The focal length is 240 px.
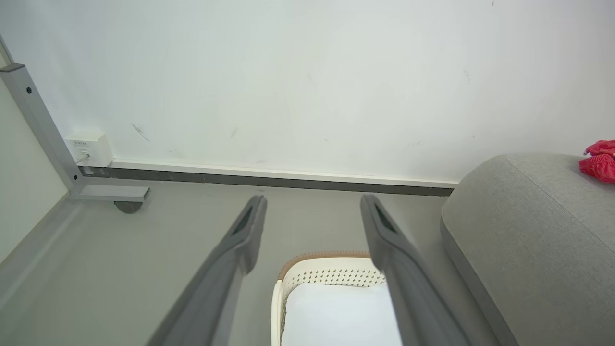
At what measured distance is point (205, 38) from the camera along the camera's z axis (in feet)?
1.755

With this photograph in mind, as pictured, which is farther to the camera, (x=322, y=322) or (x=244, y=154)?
(x=244, y=154)

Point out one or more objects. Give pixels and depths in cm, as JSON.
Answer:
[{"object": "basket", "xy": [332, 269], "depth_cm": 48.8}, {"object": "seat", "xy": [529, 240], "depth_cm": 41.8}]

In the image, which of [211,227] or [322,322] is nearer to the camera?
[322,322]

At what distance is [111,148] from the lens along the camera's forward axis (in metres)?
0.692

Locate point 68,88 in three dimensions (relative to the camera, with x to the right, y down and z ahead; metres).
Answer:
(-0.622, -0.247, 0.573)

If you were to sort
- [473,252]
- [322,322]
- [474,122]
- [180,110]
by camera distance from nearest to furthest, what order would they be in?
[322,322] < [473,252] < [180,110] < [474,122]

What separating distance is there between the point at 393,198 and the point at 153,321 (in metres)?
0.782

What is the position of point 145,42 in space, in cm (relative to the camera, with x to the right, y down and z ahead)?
(-38.0, -33.1, 52.9)

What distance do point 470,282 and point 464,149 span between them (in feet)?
1.472

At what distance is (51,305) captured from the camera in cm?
44.8

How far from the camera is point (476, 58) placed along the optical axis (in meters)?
0.602

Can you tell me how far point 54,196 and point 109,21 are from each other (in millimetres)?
429

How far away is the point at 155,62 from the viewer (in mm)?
558

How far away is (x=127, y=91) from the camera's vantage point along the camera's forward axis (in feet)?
1.946

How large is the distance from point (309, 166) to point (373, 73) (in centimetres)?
33.7

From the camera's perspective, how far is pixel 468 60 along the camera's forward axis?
0.605 m

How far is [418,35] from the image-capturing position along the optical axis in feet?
1.843
